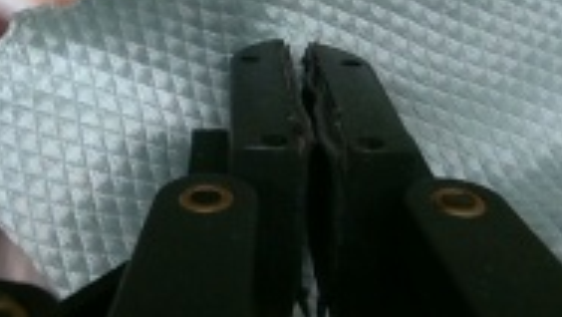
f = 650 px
The camera is separated from the point at x=327, y=234 by 8.0 centimetres.
In this image, the depth of the cloth at pixel x=509, y=19 is roughly 10.6 centimetres.
Checking the point at x=503, y=258 against the point at x=133, y=4, the farther from the camera turns out to be the point at x=133, y=4.
The Euclidean distance from the point at x=133, y=4 to the cloth at pixel x=509, y=19 measures 6.0 centimetres.
